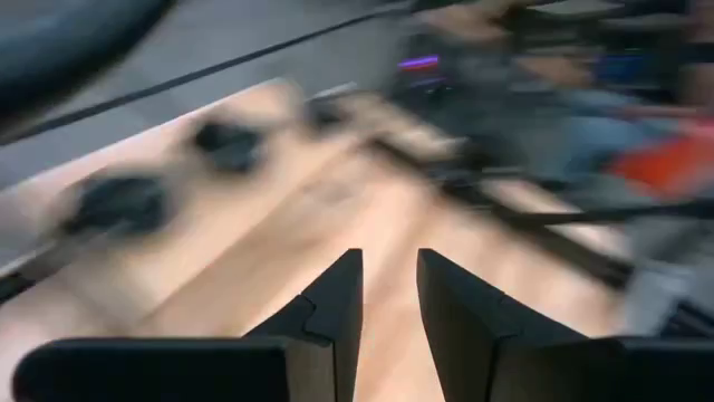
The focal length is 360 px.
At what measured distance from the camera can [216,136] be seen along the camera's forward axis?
1.325ft

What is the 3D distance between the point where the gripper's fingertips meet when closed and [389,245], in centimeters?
50.1

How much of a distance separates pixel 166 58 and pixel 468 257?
2.511 metres

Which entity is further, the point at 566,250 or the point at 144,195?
the point at 566,250

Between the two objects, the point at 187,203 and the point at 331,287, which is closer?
the point at 331,287

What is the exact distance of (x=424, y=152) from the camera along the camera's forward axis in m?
0.795

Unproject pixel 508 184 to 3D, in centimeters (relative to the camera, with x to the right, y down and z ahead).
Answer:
(32.1, -4.3, 77.8)

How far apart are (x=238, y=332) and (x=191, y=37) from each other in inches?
111.61

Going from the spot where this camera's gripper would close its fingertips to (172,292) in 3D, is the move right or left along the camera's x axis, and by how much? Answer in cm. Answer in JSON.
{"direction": "left", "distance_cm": 16.9}

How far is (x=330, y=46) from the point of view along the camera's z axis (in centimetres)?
307.2

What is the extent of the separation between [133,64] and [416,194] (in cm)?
232.6

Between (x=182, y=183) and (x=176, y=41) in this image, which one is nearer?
(x=182, y=183)

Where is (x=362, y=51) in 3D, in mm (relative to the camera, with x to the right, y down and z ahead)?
(24, -1341, 3164)

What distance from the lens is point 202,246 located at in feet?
1.124

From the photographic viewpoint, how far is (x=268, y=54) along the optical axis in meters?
2.719

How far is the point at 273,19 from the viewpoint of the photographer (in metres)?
3.198

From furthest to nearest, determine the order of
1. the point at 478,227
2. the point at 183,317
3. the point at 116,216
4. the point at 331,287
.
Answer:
the point at 478,227 → the point at 183,317 → the point at 116,216 → the point at 331,287

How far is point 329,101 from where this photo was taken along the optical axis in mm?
538

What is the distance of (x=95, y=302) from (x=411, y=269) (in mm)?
428

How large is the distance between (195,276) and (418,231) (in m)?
0.410

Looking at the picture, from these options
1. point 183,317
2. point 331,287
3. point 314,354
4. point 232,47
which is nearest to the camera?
point 314,354

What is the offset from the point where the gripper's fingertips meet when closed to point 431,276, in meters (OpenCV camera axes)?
(0.008, -0.001, -0.020)

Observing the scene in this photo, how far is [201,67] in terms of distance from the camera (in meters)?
2.397

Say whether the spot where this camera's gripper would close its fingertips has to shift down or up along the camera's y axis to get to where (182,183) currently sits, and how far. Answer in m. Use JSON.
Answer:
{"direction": "up", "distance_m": 0.042}

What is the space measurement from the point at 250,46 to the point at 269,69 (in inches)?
14.99

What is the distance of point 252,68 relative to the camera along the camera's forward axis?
2.525 metres

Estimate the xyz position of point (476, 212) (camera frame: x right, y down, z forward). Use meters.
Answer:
(0.236, 0.016, 0.724)
